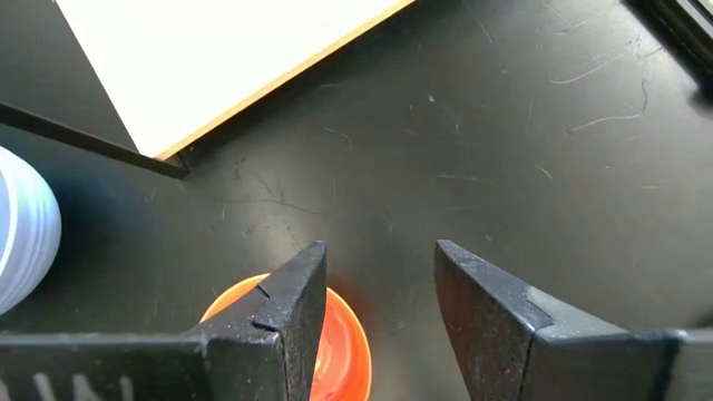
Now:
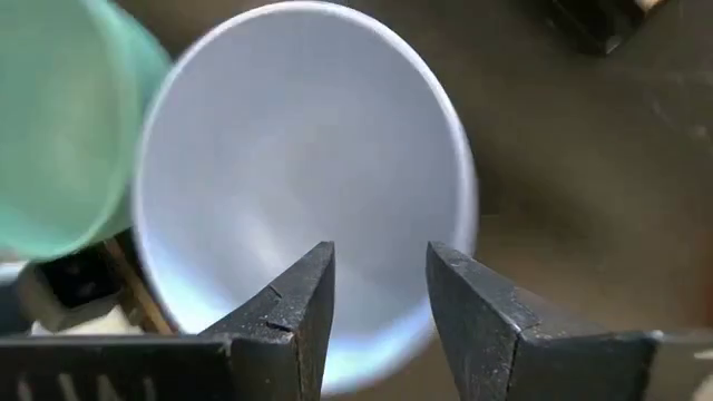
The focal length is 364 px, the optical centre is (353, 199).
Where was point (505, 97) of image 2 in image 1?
[127, 195]
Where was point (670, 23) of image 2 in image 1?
[207, 173]
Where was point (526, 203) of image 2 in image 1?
[125, 260]
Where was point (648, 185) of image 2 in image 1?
[186, 257]
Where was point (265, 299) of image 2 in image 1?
on the gripper
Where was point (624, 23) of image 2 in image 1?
[178, 169]
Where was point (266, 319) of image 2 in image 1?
on the gripper
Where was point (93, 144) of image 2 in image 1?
out of view
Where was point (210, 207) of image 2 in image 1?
out of view
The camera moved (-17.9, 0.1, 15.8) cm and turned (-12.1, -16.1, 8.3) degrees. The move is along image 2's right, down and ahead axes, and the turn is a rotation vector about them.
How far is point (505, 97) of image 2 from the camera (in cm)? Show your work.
In image 1: (127, 195)
Lens distortion: small
Corrected for the turn = (127, 195) rotated by (12.1, 16.1, -8.3) degrees = (244, 144)
Disparity in x = 244 − 505 = -261 px
Pixels from centre = 244 − 353 = -109 px
Depth = (focal length × move right − pixels from centre × move ahead) / disparity = (364 × (-17.9) − (-109) × 15.8) / (-261) = (-6515.6 − (-1722.2)) / (-261) = -4793.4 / (-261) = 18.4 cm
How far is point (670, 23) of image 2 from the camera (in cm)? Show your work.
In image 1: (207, 173)
Lens distortion: small
Corrected for the turn = (207, 173) rotated by (12.1, 16.1, -8.3) degrees = (306, 112)
Disparity in x = 306 − 670 = -364 px
Pixels from centre = 306 − 353 = -47 px
Depth = (focal length × move right − pixels from centre × move ahead) / disparity = (364 × (-17.9) − (-47) × 15.8) / (-364) = (-6515.6 − (-742.6)) / (-364) = -5773 / (-364) = 15.9 cm
